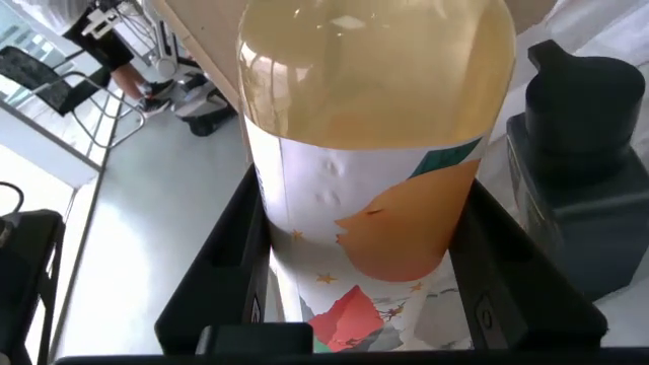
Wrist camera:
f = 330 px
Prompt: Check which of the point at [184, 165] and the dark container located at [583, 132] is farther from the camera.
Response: the point at [184, 165]

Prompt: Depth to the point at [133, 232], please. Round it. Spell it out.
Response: one hundred seventy-five centimetres

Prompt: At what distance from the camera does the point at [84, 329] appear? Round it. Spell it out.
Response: one hundred forty-three centimetres

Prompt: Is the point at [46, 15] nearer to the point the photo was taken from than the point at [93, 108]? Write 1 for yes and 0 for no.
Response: 1

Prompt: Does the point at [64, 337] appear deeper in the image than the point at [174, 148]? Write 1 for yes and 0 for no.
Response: 0

